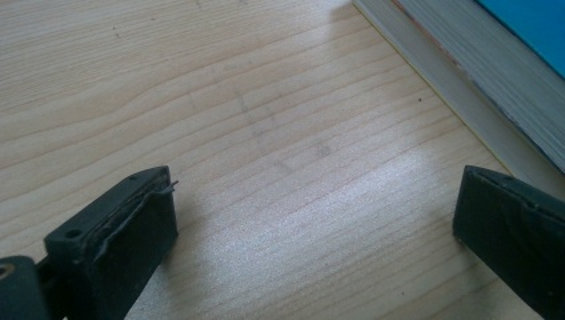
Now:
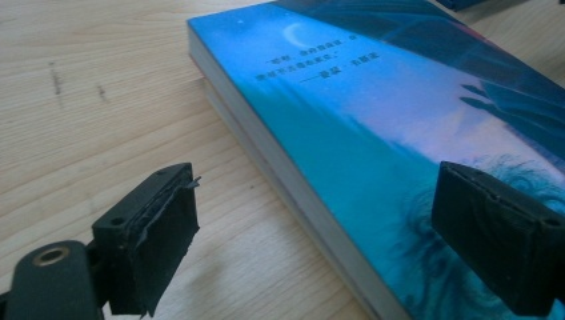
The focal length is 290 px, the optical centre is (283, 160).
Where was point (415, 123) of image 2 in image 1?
out of view
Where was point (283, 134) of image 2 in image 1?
[506, 13]
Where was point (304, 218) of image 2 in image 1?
[501, 134]
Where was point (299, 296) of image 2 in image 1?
hidden
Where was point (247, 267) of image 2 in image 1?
[424, 186]
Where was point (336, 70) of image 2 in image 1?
out of view
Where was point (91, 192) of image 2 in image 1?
[240, 91]
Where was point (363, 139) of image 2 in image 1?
out of view
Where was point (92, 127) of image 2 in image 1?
[233, 27]
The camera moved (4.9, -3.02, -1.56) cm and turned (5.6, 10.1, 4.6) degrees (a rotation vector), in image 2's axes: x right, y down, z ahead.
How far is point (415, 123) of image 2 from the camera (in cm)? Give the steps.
Match in image 1: out of view, so can't triangulate
Depth ≈ 13.3 cm
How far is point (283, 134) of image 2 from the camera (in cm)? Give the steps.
Match in image 1: (506, 13)
Lens distortion: small
Corrected for the turn = (506, 13) rotated by (-5.6, -10.1, -4.6) degrees = (417, 47)
Shift in x = 417 - 283 = 134 px
Pixels from centre = 417 - 283 = 134 px
Depth = (focal length × move right - pixels from centre × move ahead) / shift = (290 × 4.9 - 134 × (-1.56)) / 134 = (1421 - (-209.04)) / 134 = 1630.04 / 134 = 12.2 cm
